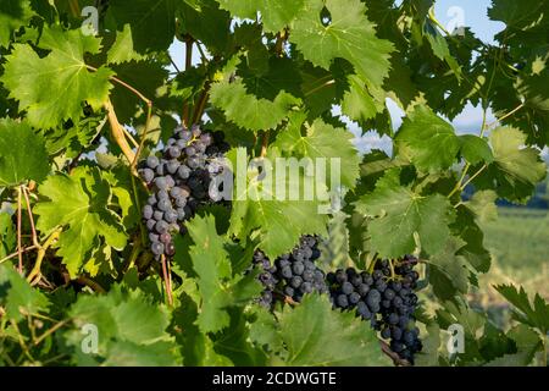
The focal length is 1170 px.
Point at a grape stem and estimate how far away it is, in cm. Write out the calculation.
Position in the image: (187, 69)
Edges: (186, 125), (189, 36)
Apparent size = √((189 - 186)² + (125 - 36)²) = 89 px
Physical size ≈ 12.8 cm
Depth = focal length × physical size / apparent size = 1170 × 12.8 / 89 = 168.3 cm
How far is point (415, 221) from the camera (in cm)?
175.4
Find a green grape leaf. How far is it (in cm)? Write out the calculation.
Position in the image: (216, 276)
Edges: (203, 218), (227, 325)
Apparent size = √((227 - 203)² + (325 - 218)²) = 110 px
Physical size ≈ 12.8 cm
Depth = focal length × physical size / apparent size = 1170 × 12.8 / 110 = 136.1 cm
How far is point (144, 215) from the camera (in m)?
1.554
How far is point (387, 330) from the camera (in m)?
1.763
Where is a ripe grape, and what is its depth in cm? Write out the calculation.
Position in the image: (176, 185)
Edges: (153, 252), (199, 126)
Apparent size = √((199 - 153)² + (252 - 126)²) = 134 px
Physical size ≈ 18.0 cm
Depth = focal length × physical size / apparent size = 1170 × 18.0 / 134 = 157.2 cm
